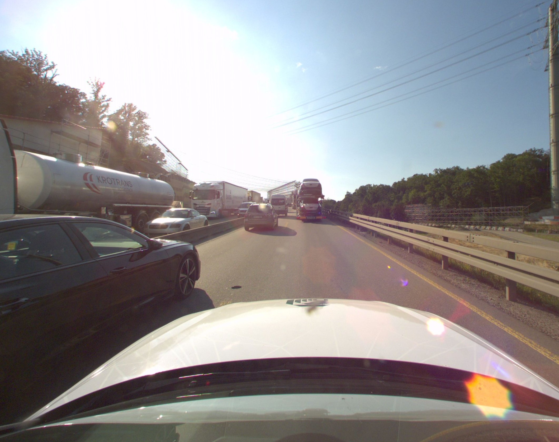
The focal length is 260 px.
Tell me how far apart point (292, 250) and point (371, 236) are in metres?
5.04

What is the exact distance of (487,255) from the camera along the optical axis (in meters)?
4.05

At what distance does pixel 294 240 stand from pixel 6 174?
29.9ft

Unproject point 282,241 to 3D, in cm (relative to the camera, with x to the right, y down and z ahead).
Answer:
(17, 83, 1049)

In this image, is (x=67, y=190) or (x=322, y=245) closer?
(x=322, y=245)

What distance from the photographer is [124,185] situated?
13.2 m

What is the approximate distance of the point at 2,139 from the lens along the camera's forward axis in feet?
25.9

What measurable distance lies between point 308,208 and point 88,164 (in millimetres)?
14153

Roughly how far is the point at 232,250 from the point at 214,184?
61.2 ft

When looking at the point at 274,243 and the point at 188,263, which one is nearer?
the point at 188,263

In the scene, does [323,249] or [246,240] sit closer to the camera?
[323,249]

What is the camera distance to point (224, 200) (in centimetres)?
2851

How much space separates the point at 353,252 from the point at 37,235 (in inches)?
283

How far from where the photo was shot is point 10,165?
8.07 m

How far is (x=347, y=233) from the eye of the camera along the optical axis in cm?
1295

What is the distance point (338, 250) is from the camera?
8.23m

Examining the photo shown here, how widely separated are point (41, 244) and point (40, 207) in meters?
9.56

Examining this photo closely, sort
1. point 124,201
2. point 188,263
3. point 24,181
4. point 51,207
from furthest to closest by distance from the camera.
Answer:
point 124,201 → point 51,207 → point 24,181 → point 188,263

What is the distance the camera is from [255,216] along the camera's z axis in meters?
14.9

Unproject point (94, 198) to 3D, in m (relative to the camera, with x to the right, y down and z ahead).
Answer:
(-7.72, -0.99, 11.61)

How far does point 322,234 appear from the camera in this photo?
41.8ft

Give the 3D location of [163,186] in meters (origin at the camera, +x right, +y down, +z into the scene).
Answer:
(-7.23, -2.20, 16.93)

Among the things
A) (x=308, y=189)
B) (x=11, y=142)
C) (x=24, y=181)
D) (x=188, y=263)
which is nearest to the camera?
(x=188, y=263)
